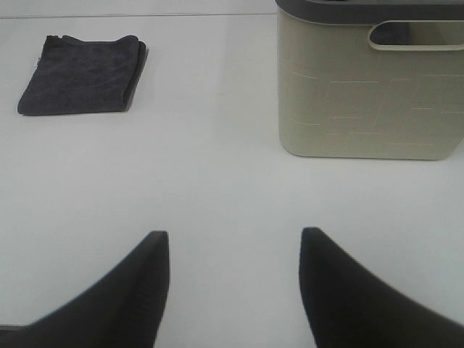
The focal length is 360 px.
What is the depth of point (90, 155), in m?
0.48
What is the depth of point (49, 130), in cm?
50.7
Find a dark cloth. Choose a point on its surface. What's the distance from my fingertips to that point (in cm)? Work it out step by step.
Where the fingertips would meet: at (232, 255), depth ≈ 12.0 cm
Dark cloth: at (81, 76), depth ≈ 55.6 cm
Ahead = object depth - fingertip depth = 55.6 - 12.0 = 43.6 cm
Right of the fingertips ≈ -22.9 cm
Down from the fingertips ≈ -16.1 cm
Total distance = sqrt(ahead^2 + right^2 + down^2) = sqrt(43.6^2 + (-22.9)^2 + (-16.1)^2) = 51.8 cm
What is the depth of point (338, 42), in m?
0.32
